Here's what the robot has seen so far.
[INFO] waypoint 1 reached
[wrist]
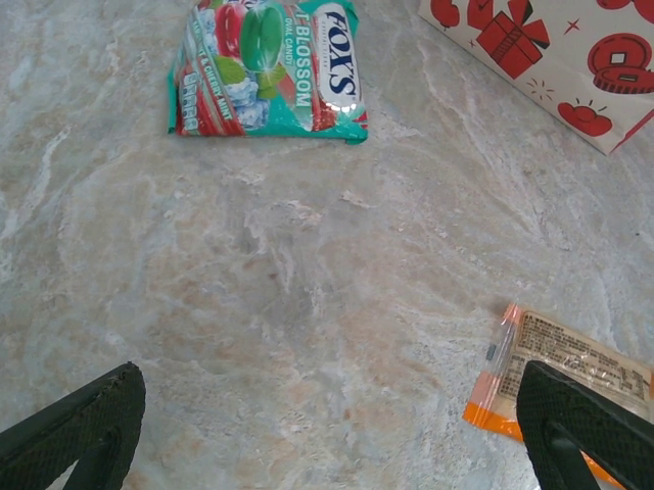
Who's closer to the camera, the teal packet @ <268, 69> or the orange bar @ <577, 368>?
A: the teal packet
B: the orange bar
B
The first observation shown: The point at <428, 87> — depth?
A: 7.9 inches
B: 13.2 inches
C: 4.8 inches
B
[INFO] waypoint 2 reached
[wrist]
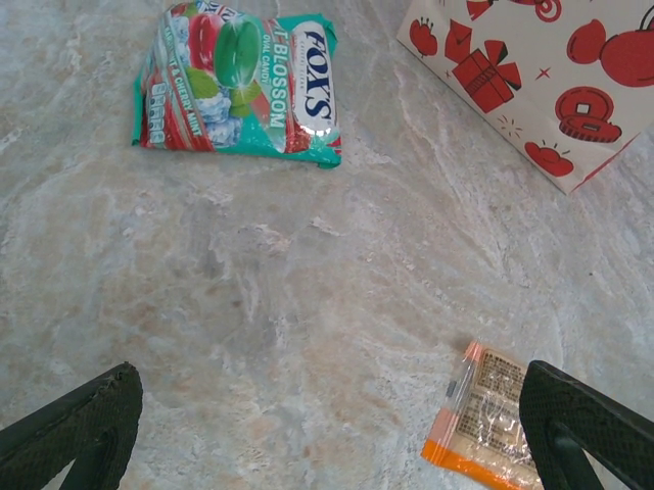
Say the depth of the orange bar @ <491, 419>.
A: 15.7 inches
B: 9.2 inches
B
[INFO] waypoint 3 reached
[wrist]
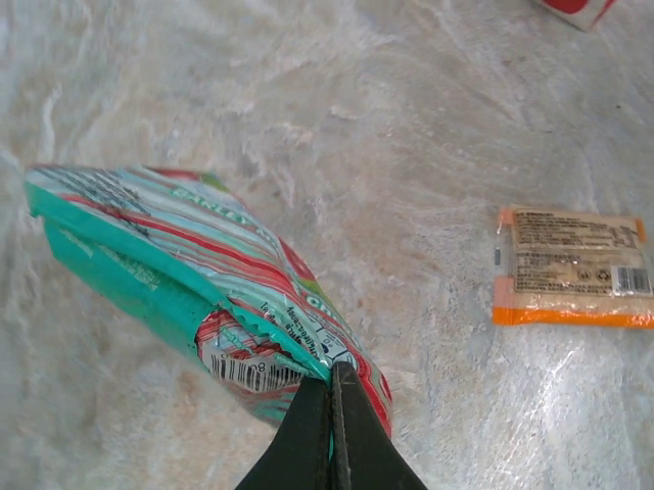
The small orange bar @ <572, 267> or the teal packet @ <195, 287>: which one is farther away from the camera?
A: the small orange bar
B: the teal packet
A
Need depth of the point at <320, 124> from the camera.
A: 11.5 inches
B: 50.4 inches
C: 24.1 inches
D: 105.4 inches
A
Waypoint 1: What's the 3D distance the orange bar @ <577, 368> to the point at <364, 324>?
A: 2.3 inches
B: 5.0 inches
B
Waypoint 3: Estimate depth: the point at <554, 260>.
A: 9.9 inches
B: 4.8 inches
A
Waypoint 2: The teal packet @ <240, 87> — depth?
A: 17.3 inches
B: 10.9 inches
B
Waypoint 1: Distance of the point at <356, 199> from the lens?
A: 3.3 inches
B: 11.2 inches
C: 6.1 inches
B
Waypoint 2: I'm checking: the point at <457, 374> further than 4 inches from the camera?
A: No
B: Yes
B
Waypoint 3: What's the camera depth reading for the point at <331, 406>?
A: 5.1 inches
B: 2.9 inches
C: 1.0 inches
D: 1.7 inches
B
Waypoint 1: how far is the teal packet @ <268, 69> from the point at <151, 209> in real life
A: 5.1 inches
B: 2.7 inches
A
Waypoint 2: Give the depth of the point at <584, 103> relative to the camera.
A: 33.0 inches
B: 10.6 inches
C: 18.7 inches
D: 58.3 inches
B
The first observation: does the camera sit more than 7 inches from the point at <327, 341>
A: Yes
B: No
A
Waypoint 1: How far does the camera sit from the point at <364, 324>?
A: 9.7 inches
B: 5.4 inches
A
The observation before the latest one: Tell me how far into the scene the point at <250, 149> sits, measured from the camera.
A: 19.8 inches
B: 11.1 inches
B
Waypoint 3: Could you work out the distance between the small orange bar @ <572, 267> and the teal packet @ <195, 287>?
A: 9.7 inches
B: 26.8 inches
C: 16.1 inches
A
